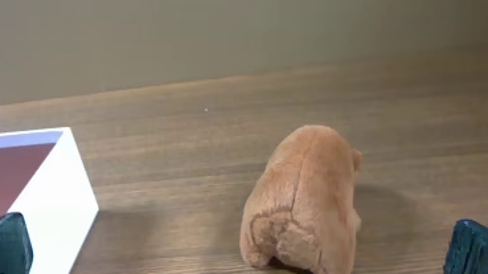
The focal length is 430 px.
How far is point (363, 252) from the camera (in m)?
0.32
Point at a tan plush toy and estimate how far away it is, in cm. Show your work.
Location: (300, 223)
Opposite edges: (293, 264), (318, 126)
Size in pixels = sqrt((318 - 293)^2 + (264 - 126)^2) = 140 px
Real size ≈ 9.8 cm
Depth = focal length * real size / size in pixels = 430 * 9.8 / 140 = 30.1 cm
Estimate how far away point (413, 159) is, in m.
0.41
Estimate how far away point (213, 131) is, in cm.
50.4
